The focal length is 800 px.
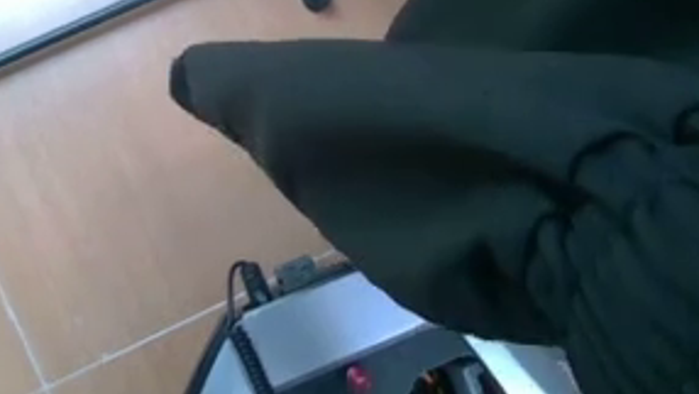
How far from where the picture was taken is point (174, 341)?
1.201m

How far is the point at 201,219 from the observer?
3.986 ft

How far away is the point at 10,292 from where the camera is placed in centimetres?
114.4

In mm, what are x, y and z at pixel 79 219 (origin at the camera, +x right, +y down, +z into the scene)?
(-410, 34, 1170)

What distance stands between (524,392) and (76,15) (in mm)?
823

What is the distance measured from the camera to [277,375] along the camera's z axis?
3.208 feet

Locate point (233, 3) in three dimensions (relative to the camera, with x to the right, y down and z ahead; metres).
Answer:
(-0.182, -0.303, 1.225)

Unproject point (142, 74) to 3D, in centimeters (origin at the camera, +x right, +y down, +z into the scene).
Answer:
(-31.8, -18.9, 119.3)

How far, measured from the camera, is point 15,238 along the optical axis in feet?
3.762

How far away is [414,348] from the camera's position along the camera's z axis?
1023 millimetres

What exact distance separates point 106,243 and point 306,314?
1.227ft

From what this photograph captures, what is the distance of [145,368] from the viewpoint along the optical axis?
119.0 cm

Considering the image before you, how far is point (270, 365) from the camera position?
975mm

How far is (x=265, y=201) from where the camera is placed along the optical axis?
123.6cm
